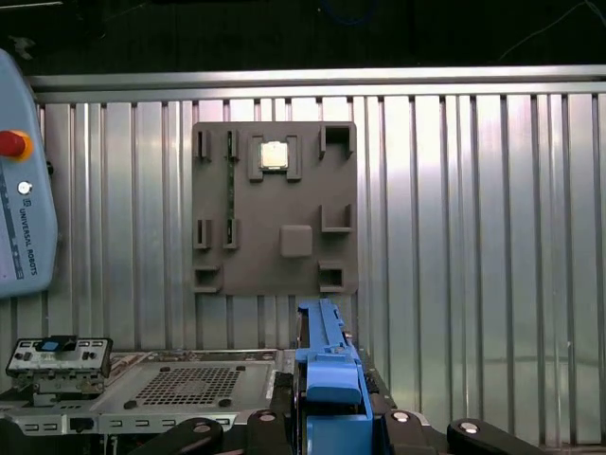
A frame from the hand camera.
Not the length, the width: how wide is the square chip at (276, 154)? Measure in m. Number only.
0.033

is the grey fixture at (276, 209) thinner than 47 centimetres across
yep

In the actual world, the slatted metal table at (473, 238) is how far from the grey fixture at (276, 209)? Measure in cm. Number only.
25.4

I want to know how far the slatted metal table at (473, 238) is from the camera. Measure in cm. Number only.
47.6

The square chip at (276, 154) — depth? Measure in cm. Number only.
45.5

